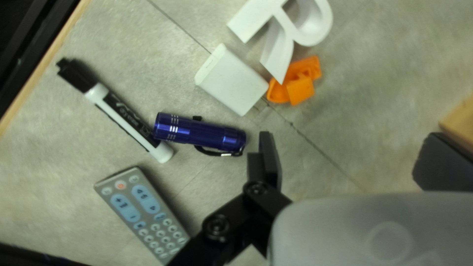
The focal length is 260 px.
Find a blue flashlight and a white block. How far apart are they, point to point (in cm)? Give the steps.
Blue flashlight: at (200, 133), depth ≈ 24.3 cm
White block: at (231, 80), depth ≈ 22.1 cm
Offset across the image ≈ 5.3 cm
Depth offset = 24.3 - 22.1 = 2.2 cm
Distance = √(offset across the image² + depth offset²) = √(5.3² + 2.2²) = 5.7 cm
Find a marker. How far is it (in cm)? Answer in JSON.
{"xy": [120, 115], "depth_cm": 22.3}
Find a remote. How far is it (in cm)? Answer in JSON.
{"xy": [148, 211], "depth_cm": 28.0}
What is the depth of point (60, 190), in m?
0.269
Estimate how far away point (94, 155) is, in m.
0.256
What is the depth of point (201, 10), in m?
0.210
